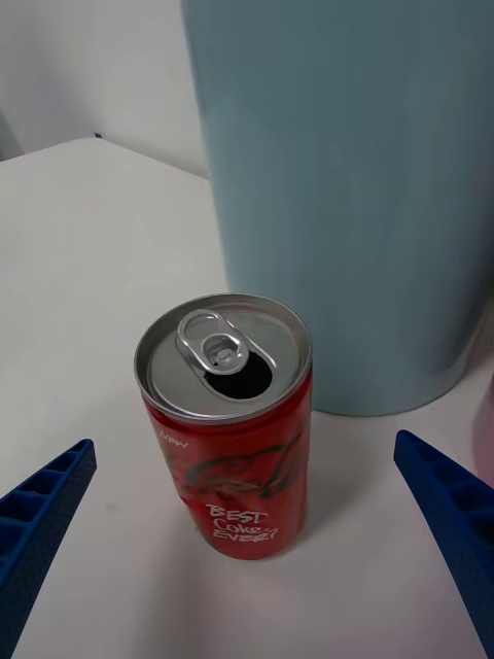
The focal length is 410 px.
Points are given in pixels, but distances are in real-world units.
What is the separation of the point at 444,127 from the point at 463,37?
0.072 feet

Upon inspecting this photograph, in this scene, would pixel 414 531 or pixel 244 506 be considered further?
pixel 414 531

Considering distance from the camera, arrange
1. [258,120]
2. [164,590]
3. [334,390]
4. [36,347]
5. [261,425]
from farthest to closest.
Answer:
1. [36,347]
2. [334,390]
3. [164,590]
4. [258,120]
5. [261,425]

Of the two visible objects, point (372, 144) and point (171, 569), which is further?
point (171, 569)

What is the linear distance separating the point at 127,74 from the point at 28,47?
1.225 ft

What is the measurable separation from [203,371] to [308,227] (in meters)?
0.07

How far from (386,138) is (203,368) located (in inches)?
3.50

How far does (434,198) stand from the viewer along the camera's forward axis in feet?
0.44

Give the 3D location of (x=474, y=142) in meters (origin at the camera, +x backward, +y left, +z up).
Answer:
(-0.122, -0.071, 0.058)

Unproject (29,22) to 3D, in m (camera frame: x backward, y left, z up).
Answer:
(-0.683, 0.364, 0.529)

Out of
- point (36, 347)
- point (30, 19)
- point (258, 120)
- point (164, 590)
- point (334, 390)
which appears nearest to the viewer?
point (258, 120)

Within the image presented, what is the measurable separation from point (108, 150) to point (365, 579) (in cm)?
64.4

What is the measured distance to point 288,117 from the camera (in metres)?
0.13

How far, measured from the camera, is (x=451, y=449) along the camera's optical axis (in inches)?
7.86

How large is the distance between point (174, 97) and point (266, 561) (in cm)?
49.3

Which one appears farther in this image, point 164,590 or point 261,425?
point 164,590

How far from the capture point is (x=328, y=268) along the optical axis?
161 millimetres

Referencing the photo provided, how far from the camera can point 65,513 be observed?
0.383 ft

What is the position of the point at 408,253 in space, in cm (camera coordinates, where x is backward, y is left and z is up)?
(-15.1, -6.2, 2.9)

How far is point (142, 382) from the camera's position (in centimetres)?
11.4

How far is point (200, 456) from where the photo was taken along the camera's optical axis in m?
0.12

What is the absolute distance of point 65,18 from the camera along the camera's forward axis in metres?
0.58

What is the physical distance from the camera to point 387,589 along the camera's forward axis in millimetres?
158
